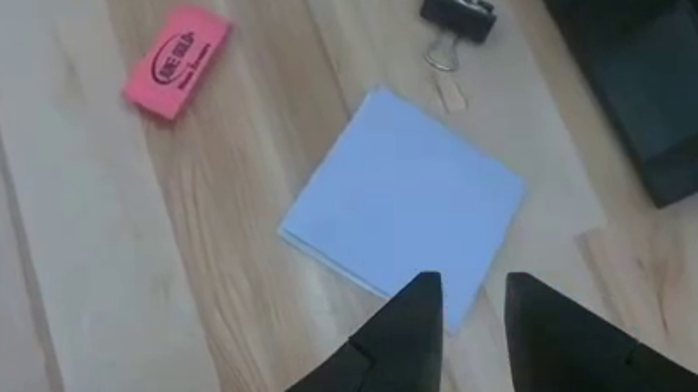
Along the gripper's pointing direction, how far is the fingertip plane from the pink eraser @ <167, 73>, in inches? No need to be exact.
5

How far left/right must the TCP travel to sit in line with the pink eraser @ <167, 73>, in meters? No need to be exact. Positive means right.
-0.10

